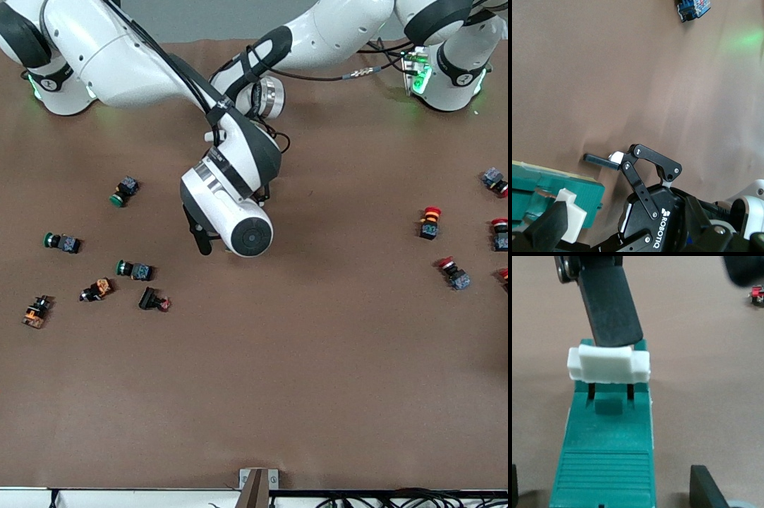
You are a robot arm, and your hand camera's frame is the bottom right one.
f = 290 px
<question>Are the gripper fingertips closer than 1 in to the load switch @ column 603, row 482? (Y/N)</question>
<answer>N</answer>
